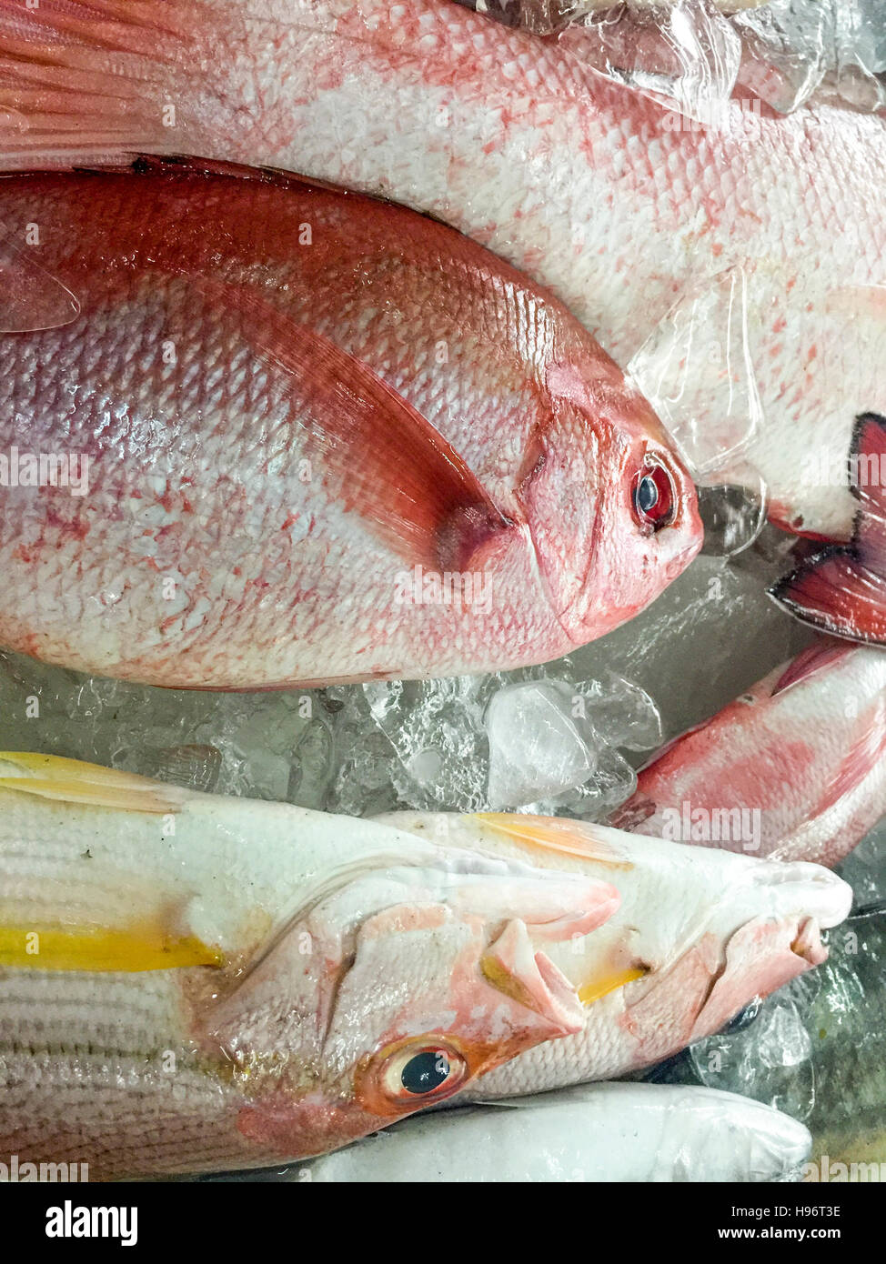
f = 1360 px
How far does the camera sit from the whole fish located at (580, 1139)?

0.336 m

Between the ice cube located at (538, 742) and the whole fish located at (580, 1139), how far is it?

0.099 m

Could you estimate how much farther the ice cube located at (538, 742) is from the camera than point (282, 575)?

0.061 m

